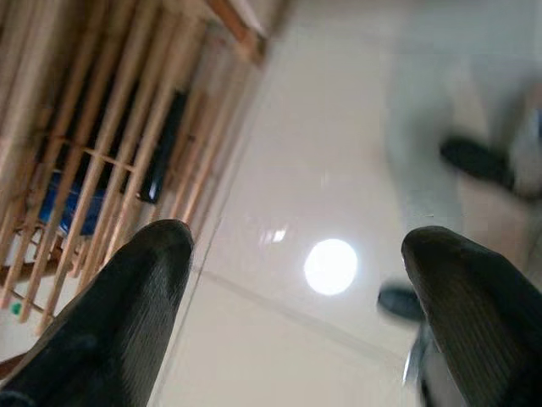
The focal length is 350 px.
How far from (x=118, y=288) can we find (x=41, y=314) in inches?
24.06

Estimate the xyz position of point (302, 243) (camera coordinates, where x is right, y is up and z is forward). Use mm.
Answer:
(57, -81, 682)

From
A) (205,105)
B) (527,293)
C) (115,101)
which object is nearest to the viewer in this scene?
(527,293)

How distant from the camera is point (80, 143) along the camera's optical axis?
50.0cm

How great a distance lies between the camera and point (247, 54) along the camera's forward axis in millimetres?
668

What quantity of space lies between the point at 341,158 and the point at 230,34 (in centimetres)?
32.6

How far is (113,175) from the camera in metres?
0.538

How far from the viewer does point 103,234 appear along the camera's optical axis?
586 millimetres

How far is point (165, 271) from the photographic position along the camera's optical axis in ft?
0.256

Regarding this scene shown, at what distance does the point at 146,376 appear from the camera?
0.233 feet

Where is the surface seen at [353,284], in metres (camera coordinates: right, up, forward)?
(0.152, -0.156, 0.657)

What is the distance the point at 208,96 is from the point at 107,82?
221mm

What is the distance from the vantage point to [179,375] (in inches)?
29.02

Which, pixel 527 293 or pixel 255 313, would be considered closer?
pixel 527 293

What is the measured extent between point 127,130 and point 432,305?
527mm

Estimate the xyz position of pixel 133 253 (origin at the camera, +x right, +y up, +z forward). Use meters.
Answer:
(-0.030, -0.011, 0.074)

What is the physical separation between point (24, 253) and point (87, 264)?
0.295 feet

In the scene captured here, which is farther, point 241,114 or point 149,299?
point 241,114

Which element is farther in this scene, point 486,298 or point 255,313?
point 255,313

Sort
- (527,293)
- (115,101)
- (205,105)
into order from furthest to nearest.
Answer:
(205,105) → (115,101) → (527,293)

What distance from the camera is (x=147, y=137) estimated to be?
1.896ft

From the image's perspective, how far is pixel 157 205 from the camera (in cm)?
69.8

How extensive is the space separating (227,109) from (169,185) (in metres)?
0.193
